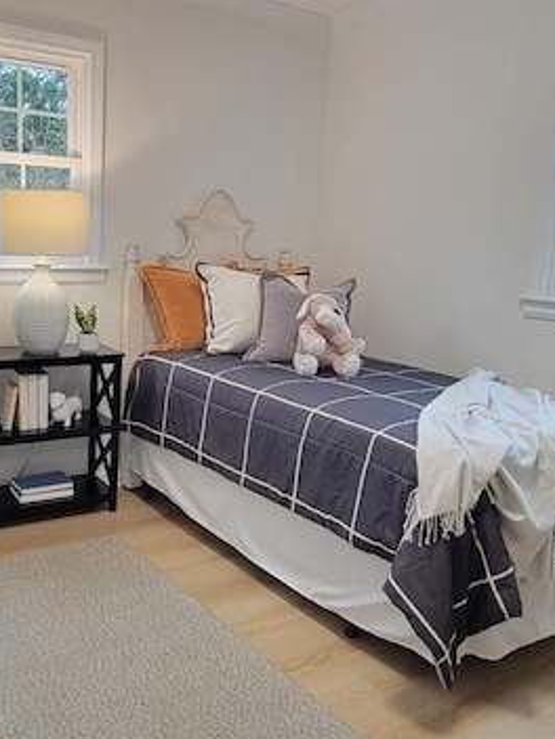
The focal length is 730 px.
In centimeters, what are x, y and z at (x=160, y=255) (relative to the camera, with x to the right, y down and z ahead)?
(-60, -58, 369)

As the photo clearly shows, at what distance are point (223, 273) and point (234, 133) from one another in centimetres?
83

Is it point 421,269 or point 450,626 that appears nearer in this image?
point 450,626

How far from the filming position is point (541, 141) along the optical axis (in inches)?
122

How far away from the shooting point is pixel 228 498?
294 cm

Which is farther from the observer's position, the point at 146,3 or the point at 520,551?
the point at 146,3

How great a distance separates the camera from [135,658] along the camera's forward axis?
2.19 meters

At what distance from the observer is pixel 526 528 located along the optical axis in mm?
2102

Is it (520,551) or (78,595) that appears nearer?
(520,551)

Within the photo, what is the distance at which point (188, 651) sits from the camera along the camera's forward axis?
2.25 metres

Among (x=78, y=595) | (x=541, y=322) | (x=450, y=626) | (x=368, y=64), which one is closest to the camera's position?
(x=450, y=626)

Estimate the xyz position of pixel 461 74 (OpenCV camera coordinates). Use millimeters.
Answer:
(837, -1356, 3409)

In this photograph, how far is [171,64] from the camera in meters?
3.56

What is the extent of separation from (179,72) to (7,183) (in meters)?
1.02

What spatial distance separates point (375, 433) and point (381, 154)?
2058mm

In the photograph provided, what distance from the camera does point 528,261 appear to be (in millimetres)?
3177

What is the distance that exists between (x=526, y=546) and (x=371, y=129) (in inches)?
99.1

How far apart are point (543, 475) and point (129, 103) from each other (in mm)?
2506

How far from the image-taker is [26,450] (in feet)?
11.1

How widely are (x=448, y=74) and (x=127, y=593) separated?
8.86 feet

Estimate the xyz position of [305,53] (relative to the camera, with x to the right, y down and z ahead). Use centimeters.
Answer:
(15, -173, 402)

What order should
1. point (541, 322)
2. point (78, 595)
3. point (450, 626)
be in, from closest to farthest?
point (450, 626) < point (78, 595) < point (541, 322)

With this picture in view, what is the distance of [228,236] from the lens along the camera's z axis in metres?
3.90
